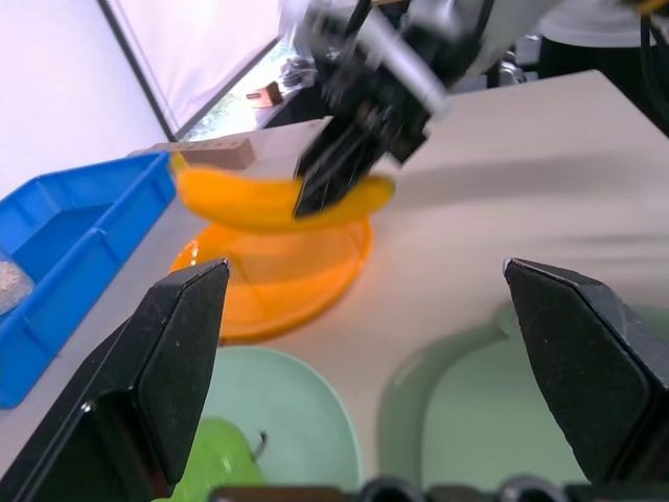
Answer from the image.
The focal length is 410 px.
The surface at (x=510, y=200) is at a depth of 377 millimeters.
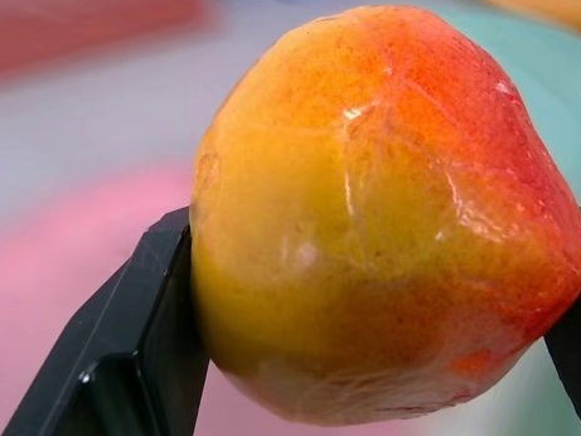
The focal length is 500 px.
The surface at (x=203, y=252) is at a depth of 72 millimeters.
